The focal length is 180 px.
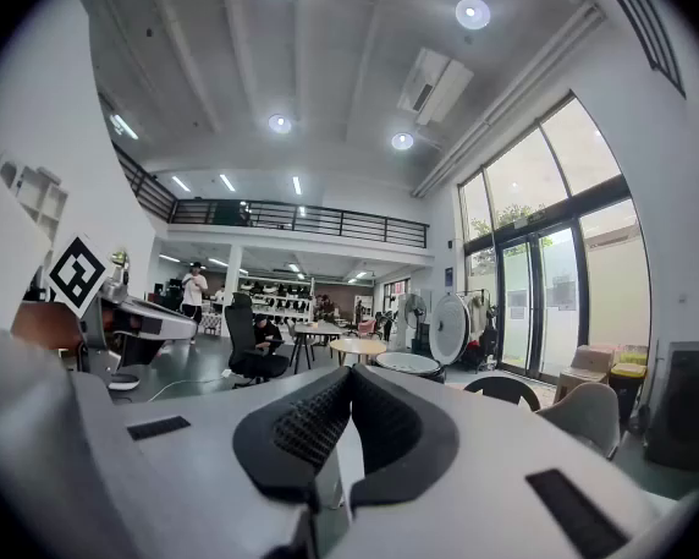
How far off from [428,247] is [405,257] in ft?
4.03

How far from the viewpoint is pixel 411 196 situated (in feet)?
22.77

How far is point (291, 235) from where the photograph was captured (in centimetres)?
583.1

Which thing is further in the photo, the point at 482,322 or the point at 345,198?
the point at 345,198

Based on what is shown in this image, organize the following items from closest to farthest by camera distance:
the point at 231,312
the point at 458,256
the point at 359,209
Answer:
the point at 231,312, the point at 458,256, the point at 359,209

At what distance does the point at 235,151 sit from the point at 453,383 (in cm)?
980.8

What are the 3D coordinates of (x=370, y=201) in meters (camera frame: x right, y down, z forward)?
(0.809, -2.951, 6.666)

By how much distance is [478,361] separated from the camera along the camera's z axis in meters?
3.40

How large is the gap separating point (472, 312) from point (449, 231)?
2.83 meters

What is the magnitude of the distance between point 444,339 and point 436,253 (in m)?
6.04

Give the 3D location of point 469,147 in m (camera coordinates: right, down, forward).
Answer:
(3.358, -3.671, 3.986)

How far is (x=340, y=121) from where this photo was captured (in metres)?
4.99

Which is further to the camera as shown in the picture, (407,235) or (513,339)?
(407,235)

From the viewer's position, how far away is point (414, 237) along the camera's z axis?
6657 millimetres

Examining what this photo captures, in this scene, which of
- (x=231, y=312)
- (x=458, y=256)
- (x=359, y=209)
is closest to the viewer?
(x=231, y=312)

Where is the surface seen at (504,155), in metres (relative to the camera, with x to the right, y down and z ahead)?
(4.010, -3.189, 3.441)

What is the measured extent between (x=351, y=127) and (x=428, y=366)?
6.87 metres

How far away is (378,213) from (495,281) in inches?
176.73

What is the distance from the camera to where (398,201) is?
6.83 m

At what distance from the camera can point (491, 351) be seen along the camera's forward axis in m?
3.29

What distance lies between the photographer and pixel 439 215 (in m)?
6.03

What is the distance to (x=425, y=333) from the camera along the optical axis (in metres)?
5.65

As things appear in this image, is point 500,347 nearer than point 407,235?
Yes
